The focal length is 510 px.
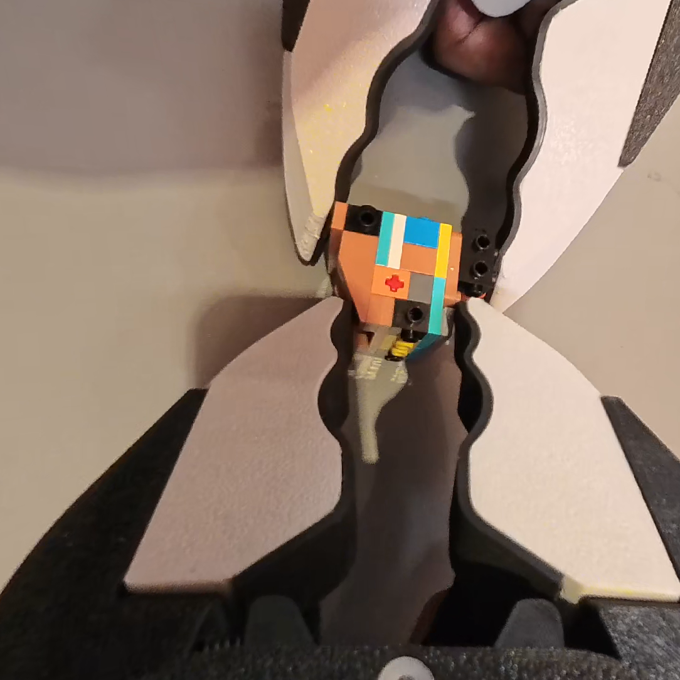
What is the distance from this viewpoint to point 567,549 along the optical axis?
2.53 inches

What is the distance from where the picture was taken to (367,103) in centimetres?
13.0

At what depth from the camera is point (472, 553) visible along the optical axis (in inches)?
2.77

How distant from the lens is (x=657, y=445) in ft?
0.255

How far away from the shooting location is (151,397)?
154 millimetres

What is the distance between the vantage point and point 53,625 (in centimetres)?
6.3

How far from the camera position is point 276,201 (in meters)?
0.173

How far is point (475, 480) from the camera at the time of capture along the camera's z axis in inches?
2.96

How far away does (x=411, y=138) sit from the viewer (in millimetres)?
183
